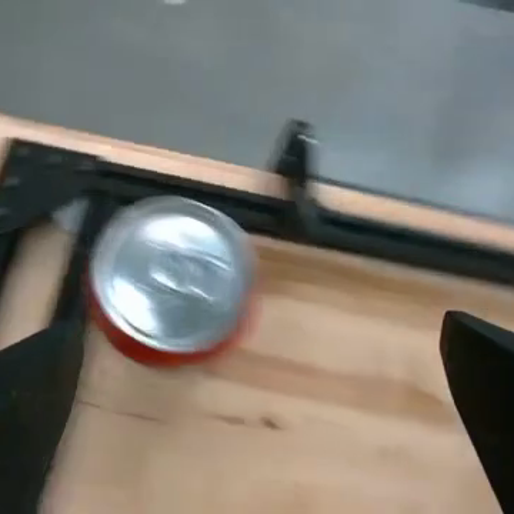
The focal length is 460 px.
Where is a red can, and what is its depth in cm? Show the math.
Location: (172, 279)
Endpoints: (87, 277), (254, 284)
Apparent span = √((254 - 87)² + (284 - 277)²) = 167 px
Physical span ≈ 6.1 cm
Depth = focal length × physical span / apparent span = 460 × 6.1 / 167 = 16.8 cm
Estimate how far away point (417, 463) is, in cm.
26.7
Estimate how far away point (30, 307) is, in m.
0.276
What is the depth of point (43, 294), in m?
0.279
